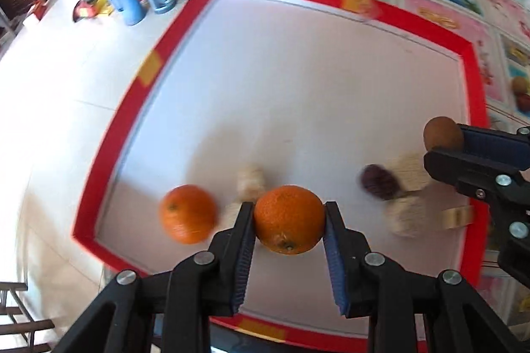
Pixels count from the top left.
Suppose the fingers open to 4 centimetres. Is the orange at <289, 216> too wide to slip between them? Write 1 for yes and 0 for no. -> 0
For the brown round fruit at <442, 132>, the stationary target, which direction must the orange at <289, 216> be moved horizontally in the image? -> right
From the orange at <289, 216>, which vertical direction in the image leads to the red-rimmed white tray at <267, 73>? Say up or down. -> up
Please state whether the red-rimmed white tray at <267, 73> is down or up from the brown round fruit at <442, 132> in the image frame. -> up
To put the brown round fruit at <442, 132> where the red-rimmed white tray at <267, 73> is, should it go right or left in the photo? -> left
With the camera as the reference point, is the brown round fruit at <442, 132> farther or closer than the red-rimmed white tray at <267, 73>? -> closer
